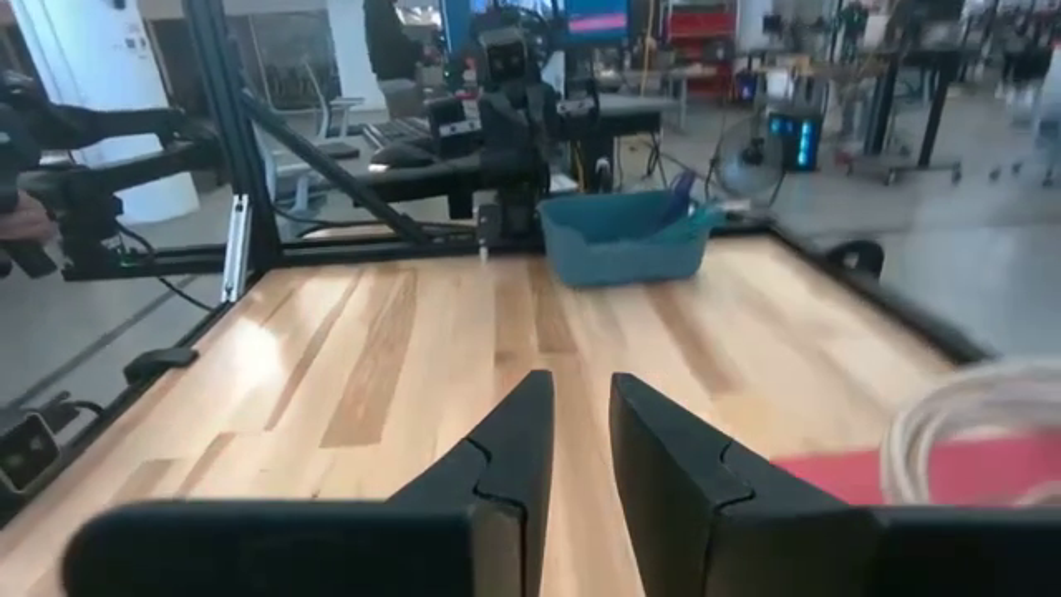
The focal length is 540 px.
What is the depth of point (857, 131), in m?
5.08
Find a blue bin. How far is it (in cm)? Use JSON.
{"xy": [624, 256], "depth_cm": 62.4}
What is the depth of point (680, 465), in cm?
6.8
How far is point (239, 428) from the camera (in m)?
0.43
